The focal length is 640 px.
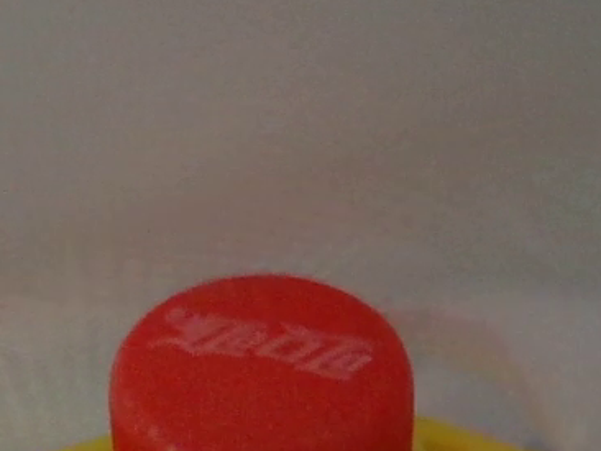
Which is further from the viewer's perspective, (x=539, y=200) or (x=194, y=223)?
(x=194, y=223)

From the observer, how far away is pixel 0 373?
299mm

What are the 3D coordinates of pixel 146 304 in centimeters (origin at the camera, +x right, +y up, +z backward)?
(-7.0, -3.6, -28.9)

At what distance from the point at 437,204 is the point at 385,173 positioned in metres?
0.026

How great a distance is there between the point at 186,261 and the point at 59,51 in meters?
0.136

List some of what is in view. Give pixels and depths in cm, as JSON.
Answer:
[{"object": "red cap", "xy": [263, 423], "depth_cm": 6.3}]

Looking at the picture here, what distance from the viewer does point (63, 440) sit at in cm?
28.0

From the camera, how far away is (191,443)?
0.199 feet

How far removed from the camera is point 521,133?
26.6 cm

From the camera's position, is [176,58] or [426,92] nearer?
[426,92]

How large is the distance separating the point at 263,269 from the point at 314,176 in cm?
4.7

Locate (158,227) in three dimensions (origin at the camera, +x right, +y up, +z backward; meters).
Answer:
(-0.067, -0.001, -0.300)

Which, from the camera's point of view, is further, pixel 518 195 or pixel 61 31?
pixel 61 31

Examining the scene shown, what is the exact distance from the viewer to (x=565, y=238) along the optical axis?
0.250m

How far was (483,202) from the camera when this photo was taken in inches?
10.31

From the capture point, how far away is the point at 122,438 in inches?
2.55

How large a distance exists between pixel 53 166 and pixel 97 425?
0.441 ft

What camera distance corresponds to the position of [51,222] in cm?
31.7
